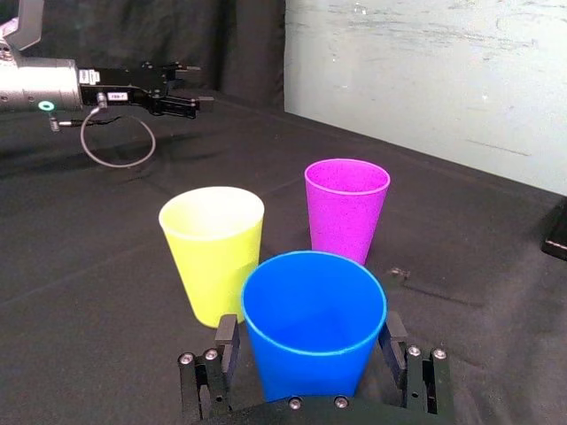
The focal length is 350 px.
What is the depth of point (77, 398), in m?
0.195
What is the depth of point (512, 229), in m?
0.349
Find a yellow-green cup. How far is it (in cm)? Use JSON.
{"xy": [211, 225], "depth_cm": 24.6}
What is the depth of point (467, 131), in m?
0.716
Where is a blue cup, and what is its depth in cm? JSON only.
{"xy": [314, 305], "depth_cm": 19.5}
